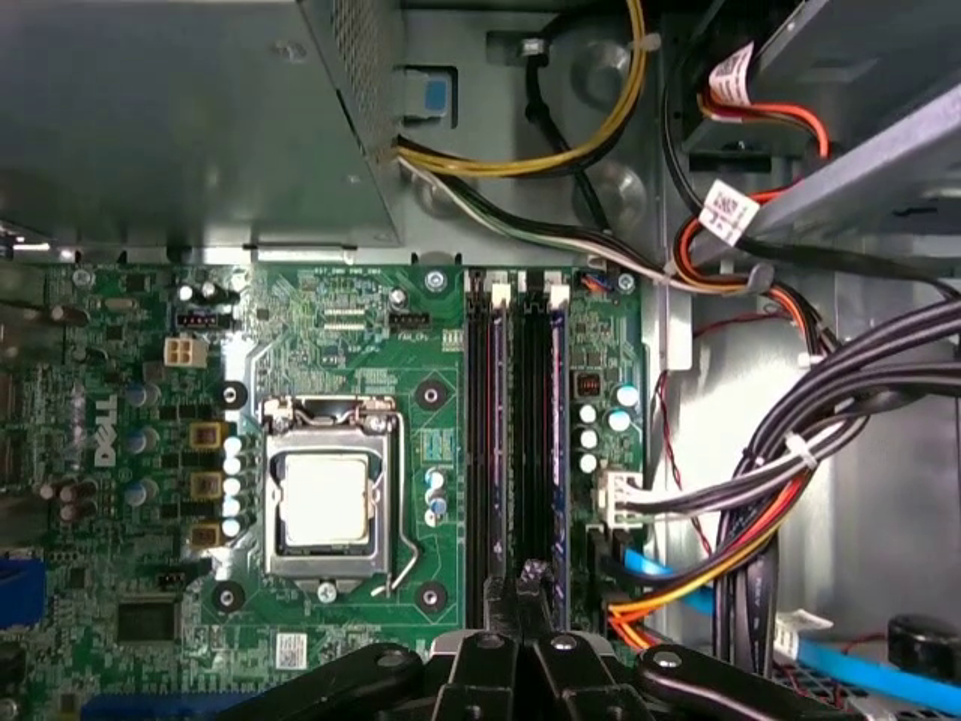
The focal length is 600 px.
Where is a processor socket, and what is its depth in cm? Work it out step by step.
Pixel: (328, 499)
Edges: (332, 397), (332, 580)
Size in pixels = 580 - 397 = 183 px
Real size ≈ 6.7 cm
Depth = focal length · real size / size in pixels = 600 · 6.7 / 183 = 22.0 cm
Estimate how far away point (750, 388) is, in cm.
24.5
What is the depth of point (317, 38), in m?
0.10
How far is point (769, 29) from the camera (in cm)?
16.6
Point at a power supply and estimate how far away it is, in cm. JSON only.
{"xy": [179, 120], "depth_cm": 12.4}
